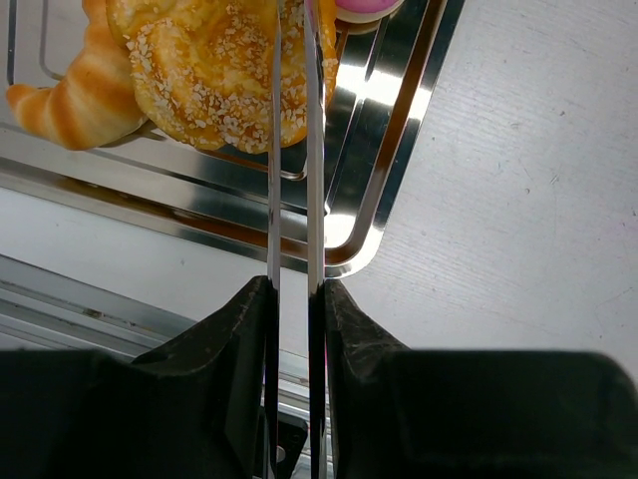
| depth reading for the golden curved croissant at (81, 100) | 23.6 cm. |
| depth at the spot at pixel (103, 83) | 23.3 cm. |
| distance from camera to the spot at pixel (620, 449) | 2.9 cm. |
